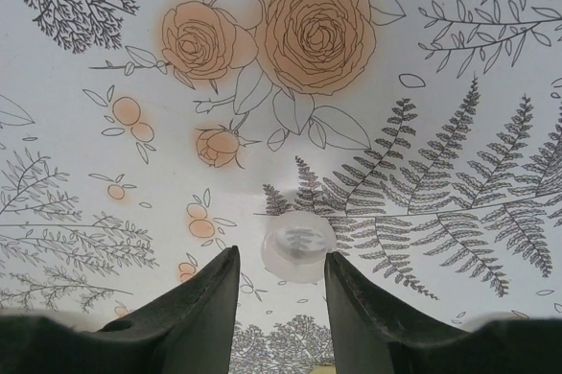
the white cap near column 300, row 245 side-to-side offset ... Right 0.8 centimetres
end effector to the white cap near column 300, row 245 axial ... 1.7 centimetres
